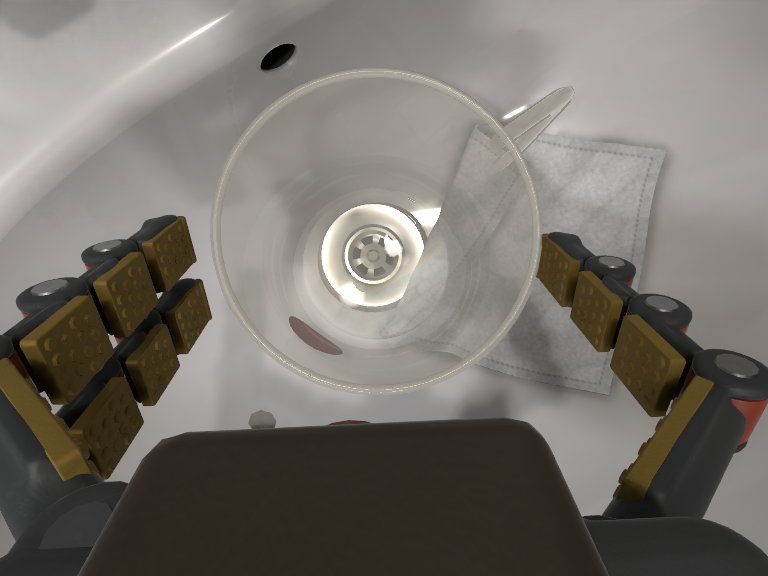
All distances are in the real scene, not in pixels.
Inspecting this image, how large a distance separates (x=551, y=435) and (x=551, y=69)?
0.199 metres

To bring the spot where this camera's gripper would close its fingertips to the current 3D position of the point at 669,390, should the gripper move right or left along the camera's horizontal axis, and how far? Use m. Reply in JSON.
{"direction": "right", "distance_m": 0.073}

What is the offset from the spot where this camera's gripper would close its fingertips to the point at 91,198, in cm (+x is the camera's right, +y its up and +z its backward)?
(-11.2, 2.5, -0.3)

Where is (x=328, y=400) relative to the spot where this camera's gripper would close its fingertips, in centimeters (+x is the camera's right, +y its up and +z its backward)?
(-2.8, -7.9, -9.0)

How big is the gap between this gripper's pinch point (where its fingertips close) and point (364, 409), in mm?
122

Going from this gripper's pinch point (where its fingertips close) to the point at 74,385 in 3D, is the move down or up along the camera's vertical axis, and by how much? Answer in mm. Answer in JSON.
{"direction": "down", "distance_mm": 33}

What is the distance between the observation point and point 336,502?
0.090ft

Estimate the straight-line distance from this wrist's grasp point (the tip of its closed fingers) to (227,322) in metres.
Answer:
0.127

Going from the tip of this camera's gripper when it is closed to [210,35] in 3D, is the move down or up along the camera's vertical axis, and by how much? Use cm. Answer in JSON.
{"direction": "up", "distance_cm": 7.9}

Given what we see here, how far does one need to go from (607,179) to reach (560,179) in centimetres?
2.5

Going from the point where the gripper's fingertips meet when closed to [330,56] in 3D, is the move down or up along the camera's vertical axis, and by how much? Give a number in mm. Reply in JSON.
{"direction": "up", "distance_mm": 90}

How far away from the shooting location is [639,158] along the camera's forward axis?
234 mm

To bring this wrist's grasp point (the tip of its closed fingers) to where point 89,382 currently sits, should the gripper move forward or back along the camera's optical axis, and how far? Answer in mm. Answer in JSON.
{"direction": "back", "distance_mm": 53}

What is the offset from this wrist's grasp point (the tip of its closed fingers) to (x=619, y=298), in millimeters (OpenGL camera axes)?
(72, -14, 48)

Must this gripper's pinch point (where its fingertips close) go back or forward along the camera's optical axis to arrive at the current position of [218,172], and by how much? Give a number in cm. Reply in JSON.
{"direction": "forward", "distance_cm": 4.0}

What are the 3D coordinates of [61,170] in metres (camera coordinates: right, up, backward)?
(-0.116, 0.042, -0.154)

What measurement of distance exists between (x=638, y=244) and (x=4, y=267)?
297 mm

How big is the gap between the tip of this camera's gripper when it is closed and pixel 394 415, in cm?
12.2

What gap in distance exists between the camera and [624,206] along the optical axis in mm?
242

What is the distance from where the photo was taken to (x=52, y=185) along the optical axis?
0.155 metres
